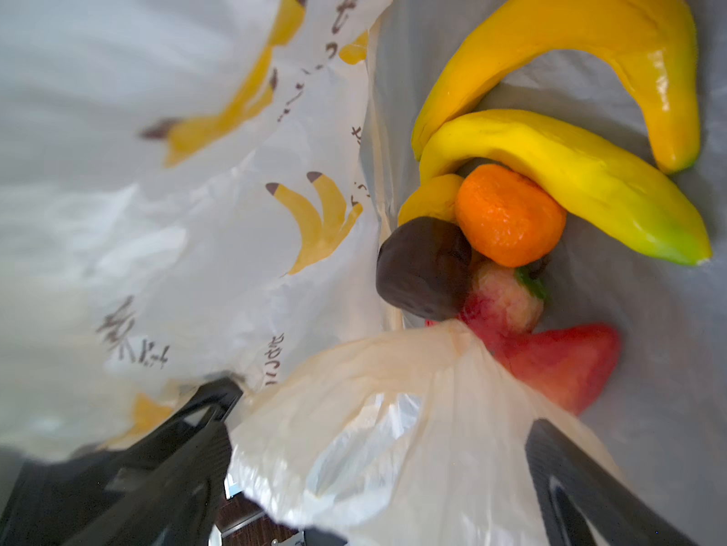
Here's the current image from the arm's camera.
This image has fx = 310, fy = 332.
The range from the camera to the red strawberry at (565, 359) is 0.159 metres.
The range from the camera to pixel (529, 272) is 0.193 metres.
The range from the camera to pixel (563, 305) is 0.192 metres.
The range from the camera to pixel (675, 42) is 0.119 metres.
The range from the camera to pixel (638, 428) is 0.167 metres.
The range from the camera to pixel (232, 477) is 0.142 metres.
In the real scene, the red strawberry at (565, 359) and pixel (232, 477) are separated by 0.172 metres, point to point.
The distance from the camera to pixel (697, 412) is 0.143 metres.
